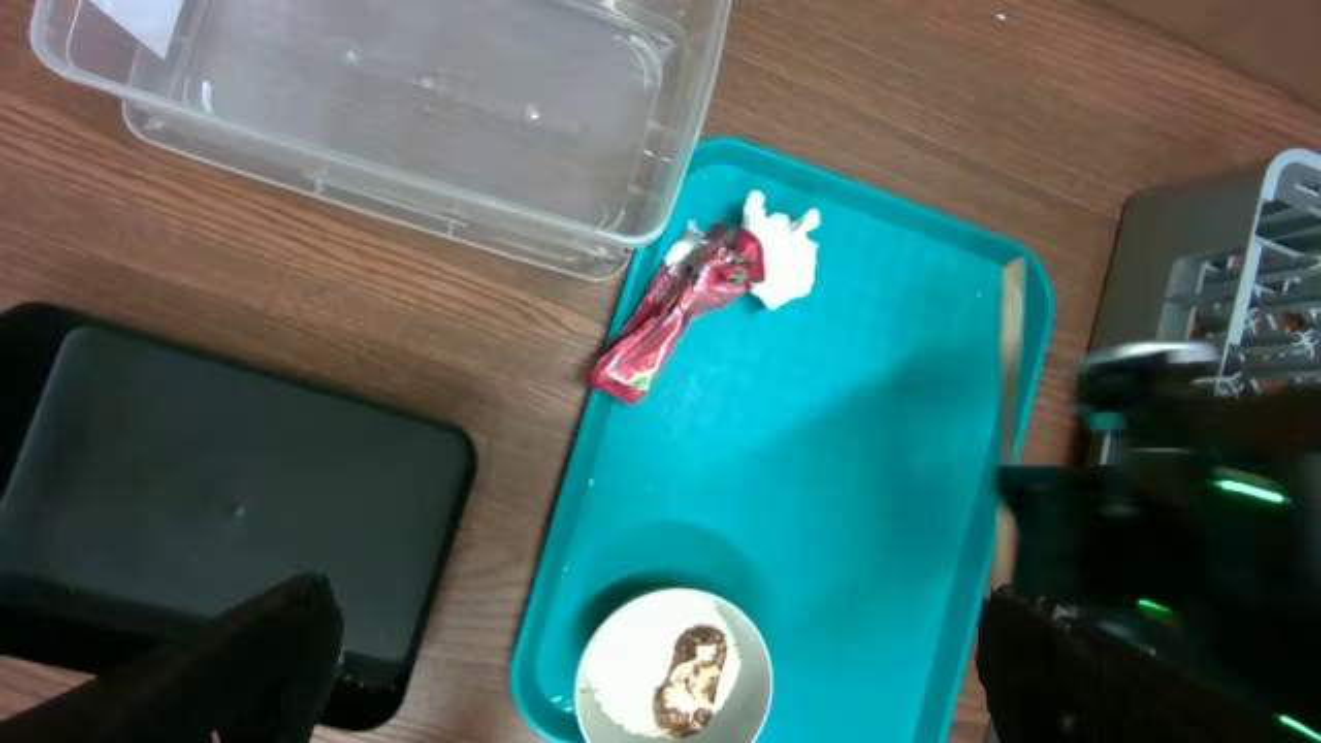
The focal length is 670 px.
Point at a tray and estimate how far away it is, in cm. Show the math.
Location: (781, 488)
Edges: (583, 422), (993, 535)
Apparent size = √((993 - 583)² + (535 - 422)²) = 425 px
True size ≈ 30.5 cm
Depth = focal length × true size / apparent size = 670 × 30.5 / 425 = 48.1 cm
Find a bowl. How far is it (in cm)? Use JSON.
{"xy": [630, 647], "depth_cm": 42.8}
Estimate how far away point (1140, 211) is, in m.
0.50
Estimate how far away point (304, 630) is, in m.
0.09
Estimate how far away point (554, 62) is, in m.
0.45
